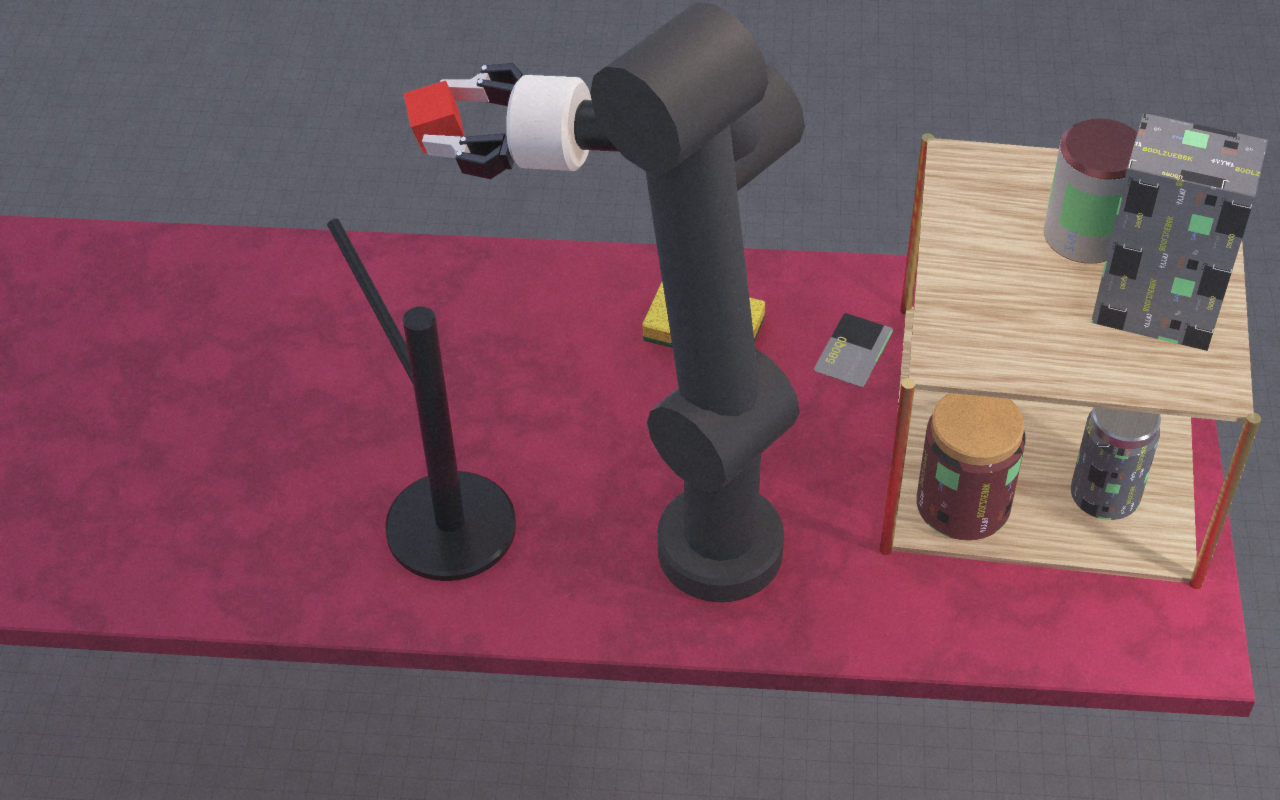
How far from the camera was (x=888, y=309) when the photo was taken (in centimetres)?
202.0

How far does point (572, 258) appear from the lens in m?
2.07

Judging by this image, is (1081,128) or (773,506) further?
(773,506)

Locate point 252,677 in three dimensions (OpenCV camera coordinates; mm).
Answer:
(-501, 359, 2549)

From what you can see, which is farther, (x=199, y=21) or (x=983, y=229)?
(x=199, y=21)

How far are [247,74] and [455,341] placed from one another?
147.4 cm

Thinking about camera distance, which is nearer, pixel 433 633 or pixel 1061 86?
pixel 433 633

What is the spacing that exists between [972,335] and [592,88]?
43.7 centimetres

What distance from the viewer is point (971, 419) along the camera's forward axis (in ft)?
5.75

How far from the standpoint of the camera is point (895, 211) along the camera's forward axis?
3075 millimetres

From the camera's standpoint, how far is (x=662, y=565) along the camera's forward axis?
71.09 inches

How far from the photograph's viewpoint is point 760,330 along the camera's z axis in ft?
6.58

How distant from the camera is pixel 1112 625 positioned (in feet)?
5.80

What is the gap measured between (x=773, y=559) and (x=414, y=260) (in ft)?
1.80

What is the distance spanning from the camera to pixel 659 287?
6.607 feet

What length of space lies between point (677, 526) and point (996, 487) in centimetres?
29.0

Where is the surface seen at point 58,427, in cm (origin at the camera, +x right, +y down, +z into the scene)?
(-57.2, 2.7, 193.9)
